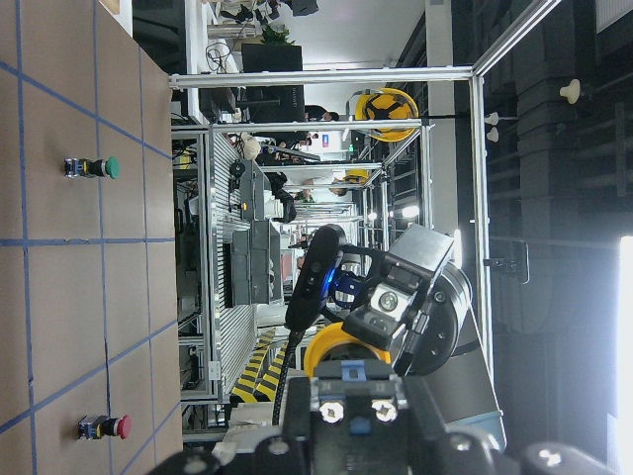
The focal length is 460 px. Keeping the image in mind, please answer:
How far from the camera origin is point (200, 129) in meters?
1.845

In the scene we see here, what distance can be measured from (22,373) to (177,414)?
762 millimetres

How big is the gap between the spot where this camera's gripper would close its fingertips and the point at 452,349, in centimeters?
15.3

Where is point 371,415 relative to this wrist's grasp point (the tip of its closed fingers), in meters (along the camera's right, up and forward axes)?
(0.002, 0.010, -0.035)

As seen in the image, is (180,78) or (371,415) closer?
(371,415)

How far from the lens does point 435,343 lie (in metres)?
0.293

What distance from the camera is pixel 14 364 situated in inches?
24.30

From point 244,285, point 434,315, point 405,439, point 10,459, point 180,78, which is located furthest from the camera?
point 244,285

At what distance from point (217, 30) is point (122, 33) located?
127.3 centimetres

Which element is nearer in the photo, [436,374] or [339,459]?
[339,459]

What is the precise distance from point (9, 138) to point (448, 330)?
25.01 inches

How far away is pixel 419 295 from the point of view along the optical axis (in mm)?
239

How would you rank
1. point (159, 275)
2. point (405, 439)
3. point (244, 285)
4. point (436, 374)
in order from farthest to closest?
point (244, 285), point (159, 275), point (436, 374), point (405, 439)

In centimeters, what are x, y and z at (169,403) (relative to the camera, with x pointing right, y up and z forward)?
(-41.1, -45.0, 125.9)

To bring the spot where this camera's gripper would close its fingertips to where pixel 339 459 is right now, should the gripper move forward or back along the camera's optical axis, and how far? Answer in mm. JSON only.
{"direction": "back", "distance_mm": 36}

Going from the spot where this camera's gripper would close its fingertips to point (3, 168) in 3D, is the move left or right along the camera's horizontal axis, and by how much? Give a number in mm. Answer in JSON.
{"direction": "left", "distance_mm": 434}

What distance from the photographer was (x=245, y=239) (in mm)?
2170

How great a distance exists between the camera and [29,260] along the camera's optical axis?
65.9cm

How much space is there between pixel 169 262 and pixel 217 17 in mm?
1472

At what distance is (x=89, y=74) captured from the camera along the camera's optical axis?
2.819ft

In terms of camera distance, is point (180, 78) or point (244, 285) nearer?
point (180, 78)

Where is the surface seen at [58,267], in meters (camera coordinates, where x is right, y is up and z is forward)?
(-0.418, -0.045, 0.735)

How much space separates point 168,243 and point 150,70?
465mm

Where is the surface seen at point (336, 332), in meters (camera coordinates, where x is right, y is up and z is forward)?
(0.008, -0.041, 0.201)

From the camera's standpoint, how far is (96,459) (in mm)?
838

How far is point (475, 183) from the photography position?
4.314ft

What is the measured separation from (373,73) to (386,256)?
1156 mm
